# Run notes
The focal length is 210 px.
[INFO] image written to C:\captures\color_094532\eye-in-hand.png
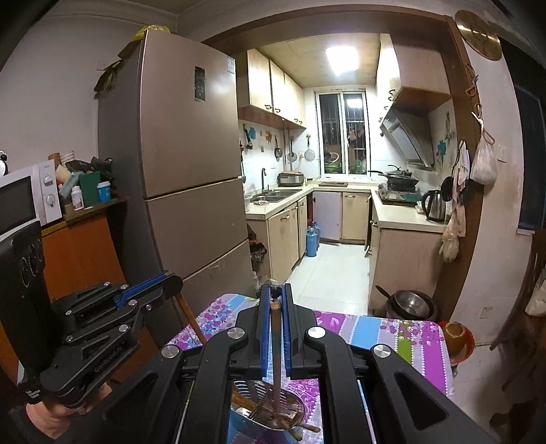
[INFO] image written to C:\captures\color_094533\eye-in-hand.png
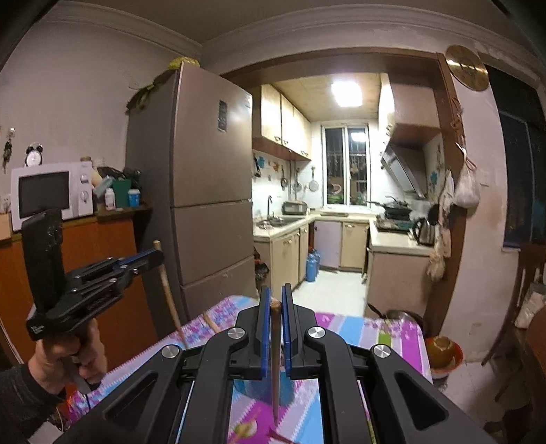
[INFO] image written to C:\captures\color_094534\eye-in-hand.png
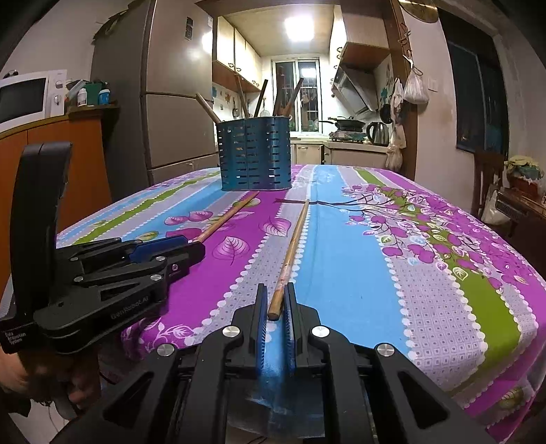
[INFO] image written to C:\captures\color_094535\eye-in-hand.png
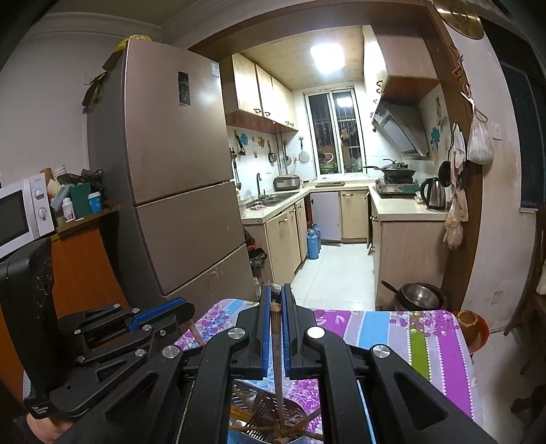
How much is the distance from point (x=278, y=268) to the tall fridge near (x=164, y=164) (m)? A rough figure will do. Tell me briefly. Looks like 1.28 meters.
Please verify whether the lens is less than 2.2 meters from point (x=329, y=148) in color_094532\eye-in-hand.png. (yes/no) No.
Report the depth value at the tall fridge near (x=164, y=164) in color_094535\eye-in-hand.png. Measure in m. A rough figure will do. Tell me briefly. Estimated at 0.70 meters.
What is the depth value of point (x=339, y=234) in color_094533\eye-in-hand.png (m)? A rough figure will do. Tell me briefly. Looks like 2.86 meters.
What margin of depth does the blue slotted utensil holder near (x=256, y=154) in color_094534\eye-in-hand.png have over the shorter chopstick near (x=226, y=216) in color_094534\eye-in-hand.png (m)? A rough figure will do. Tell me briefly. Something like 0.11 meters.
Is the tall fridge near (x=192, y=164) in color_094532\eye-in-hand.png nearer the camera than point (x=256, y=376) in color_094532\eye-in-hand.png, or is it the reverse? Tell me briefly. Point (x=256, y=376) in color_094532\eye-in-hand.png sits closer.
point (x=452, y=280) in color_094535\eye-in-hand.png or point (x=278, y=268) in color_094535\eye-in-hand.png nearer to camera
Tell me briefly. I'd say point (x=452, y=280) in color_094535\eye-in-hand.png.
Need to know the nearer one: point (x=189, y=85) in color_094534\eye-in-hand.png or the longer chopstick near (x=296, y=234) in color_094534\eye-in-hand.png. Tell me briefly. Closer: the longer chopstick near (x=296, y=234) in color_094534\eye-in-hand.png
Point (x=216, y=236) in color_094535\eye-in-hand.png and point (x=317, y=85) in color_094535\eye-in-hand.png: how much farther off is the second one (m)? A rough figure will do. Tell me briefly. Just about 1.71 meters.
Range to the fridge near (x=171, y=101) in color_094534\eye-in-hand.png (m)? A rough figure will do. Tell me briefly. Close to 0.83 meters.
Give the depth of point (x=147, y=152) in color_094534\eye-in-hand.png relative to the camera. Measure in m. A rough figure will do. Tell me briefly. It's 0.78 meters away.
